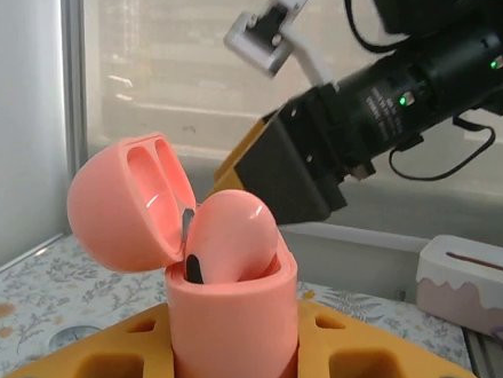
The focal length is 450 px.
1. If you stuck a marker halfway between the lid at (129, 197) and the pink earbud at (233, 229), which side of the marker would the lid be on, left or right?
left
2. Suppose the frame gets spun around a half turn. Would the lid then be to the right or left of the pink earbud at (233, 229)?
right
